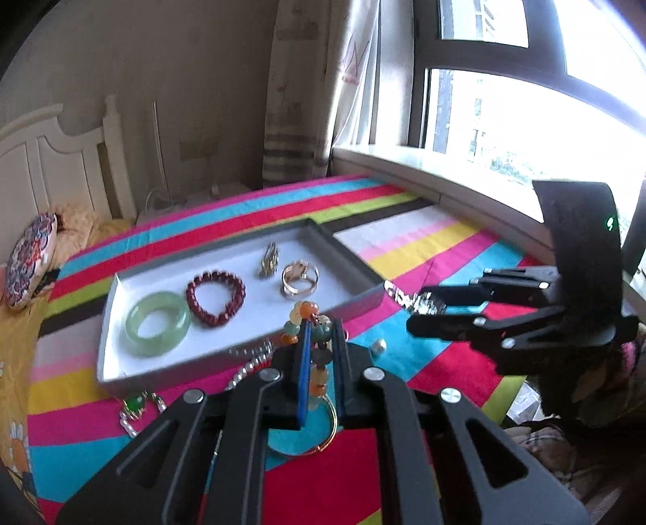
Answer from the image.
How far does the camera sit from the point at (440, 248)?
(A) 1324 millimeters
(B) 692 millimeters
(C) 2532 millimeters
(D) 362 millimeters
D
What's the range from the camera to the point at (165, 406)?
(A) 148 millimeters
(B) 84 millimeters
A
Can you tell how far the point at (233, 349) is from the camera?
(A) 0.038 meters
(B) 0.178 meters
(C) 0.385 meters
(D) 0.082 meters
B
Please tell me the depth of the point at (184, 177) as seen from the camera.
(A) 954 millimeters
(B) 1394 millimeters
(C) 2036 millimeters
A
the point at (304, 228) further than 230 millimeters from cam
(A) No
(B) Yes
B
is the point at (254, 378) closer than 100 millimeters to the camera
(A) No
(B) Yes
B
